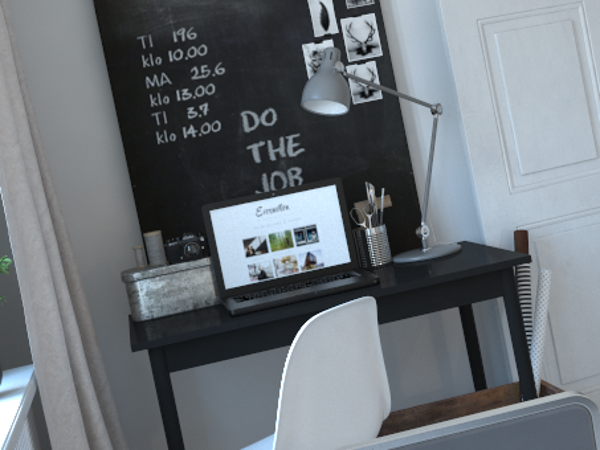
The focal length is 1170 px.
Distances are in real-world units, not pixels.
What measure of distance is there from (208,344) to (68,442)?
1.50 ft

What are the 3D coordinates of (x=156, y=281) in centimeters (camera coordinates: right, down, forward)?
(-44, 17, 361)

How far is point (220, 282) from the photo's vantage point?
3628mm

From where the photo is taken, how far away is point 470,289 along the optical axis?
3.40 m

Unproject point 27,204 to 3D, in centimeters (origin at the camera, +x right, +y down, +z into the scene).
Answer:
(-72, -6, 313)

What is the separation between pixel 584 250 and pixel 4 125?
80.9 inches

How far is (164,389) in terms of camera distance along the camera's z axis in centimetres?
327

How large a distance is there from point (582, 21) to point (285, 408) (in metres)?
2.04

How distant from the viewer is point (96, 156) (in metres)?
3.93

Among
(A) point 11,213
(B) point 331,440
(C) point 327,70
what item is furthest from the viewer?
(C) point 327,70

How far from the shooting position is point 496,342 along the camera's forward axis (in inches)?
164

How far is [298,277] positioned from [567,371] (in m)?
1.07

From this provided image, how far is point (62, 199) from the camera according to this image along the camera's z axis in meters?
3.92

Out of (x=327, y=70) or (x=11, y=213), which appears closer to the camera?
(x=11, y=213)

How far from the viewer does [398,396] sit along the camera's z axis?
413cm

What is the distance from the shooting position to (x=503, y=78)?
3979 millimetres

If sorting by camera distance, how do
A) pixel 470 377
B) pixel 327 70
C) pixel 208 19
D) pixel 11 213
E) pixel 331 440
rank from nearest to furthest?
pixel 331 440 < pixel 11 213 < pixel 327 70 < pixel 208 19 < pixel 470 377

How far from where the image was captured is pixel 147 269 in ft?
11.9

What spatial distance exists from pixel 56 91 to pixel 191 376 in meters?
1.06

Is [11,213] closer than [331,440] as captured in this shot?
No

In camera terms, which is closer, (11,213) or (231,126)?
(11,213)

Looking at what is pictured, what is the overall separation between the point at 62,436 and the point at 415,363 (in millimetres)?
1426

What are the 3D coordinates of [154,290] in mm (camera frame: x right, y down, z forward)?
(-446, 200, 3615)
